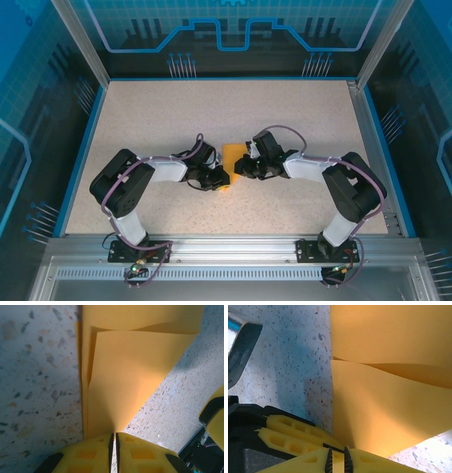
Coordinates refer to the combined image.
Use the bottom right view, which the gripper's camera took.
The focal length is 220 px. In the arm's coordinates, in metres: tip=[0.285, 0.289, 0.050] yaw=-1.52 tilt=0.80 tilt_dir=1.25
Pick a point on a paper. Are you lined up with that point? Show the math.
Paper: at (424, 307)
Spot straight below the gripper: (388, 429)
Offset right in the picture ≈ 0.016 m
Offset up in the picture ≈ 0.063 m
Picture right, in the arm's axes = (cos(yaw), sin(yaw)) = (cos(-1.52), sin(-1.52)) = (0.051, -0.999)
Picture up, in the arm's axes = (-sin(yaw), cos(yaw)) = (0.999, 0.051)
Move = offset right × picture right + offset up × picture up = 0.016 × (0.051, -0.999) + 0.063 × (0.999, 0.051) = (0.064, -0.013) m
Target = tip + move = (0.285, 0.289) + (0.064, -0.013) = (0.349, 0.276) m
Length of the move = √(0.064² + (-0.013)²) = 0.065 m
Lined up (within 0.02 m)? 0.065 ≥ 0.02, so no
